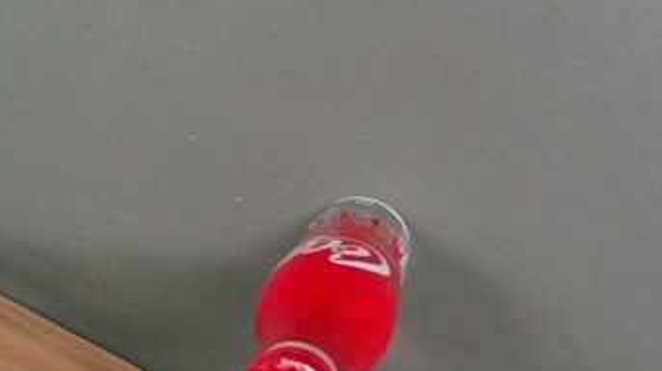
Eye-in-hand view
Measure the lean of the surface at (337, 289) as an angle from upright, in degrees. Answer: 21 deg
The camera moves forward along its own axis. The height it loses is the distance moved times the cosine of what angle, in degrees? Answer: 13 deg
